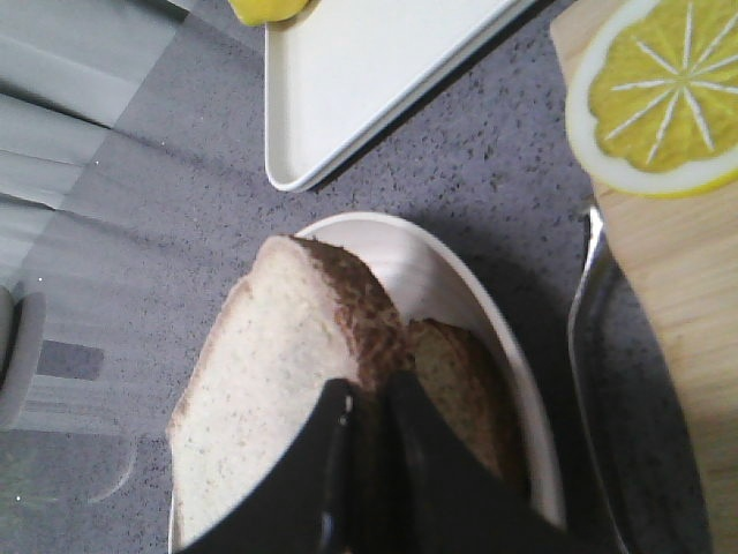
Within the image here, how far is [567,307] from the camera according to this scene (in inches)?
6.26

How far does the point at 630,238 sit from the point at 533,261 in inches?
1.53

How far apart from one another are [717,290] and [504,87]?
0.113m

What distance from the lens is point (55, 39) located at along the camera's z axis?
568 millimetres

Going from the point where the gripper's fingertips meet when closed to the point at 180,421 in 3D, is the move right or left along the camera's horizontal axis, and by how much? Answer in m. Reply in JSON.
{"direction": "left", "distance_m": 0.072}

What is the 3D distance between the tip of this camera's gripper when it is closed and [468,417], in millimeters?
43

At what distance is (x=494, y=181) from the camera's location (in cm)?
19.6

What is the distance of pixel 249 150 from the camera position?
364mm

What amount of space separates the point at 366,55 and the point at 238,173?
129 mm

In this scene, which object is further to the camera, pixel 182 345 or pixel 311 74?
pixel 182 345

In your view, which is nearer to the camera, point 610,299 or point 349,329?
point 349,329

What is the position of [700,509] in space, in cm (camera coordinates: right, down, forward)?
(7.1, 5.2, 12.0)

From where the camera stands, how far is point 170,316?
1.279ft

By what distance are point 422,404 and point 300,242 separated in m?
0.060

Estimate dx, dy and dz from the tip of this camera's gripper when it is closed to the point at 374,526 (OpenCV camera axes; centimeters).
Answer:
(-0.2, 1.1, -2.3)

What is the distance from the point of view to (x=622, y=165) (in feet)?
0.457

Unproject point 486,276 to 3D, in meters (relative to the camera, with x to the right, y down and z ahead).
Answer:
(0.040, 0.004, 0.186)

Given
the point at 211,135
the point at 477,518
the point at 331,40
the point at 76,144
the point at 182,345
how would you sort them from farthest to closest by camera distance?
the point at 76,144, the point at 211,135, the point at 182,345, the point at 331,40, the point at 477,518

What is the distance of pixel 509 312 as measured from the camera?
0.174 metres

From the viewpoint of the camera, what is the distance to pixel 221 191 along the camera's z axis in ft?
1.251

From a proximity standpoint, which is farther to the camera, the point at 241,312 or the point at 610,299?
the point at 241,312

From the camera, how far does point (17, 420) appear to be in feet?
2.191

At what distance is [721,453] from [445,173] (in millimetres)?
132

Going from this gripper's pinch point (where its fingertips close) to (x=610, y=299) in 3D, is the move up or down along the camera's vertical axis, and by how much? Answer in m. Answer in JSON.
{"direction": "up", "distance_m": 0.023}

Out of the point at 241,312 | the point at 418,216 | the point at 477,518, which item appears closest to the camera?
the point at 477,518

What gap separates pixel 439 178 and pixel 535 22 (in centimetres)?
6.3

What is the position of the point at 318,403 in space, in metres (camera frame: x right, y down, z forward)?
(-0.008, 0.025, 0.102)
